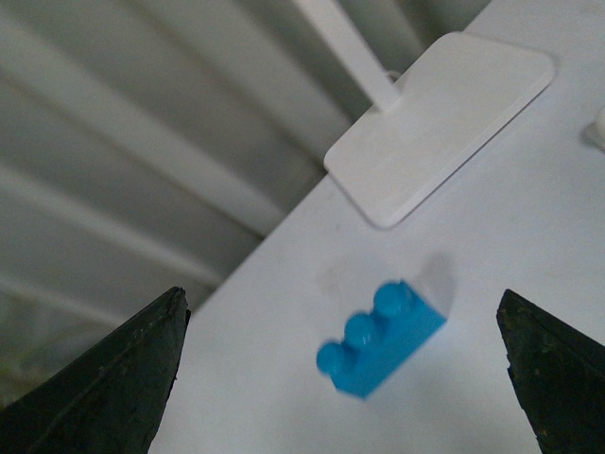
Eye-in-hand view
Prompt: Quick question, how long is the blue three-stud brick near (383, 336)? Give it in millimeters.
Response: 95

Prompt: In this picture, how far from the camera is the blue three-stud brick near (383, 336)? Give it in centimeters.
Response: 29.2

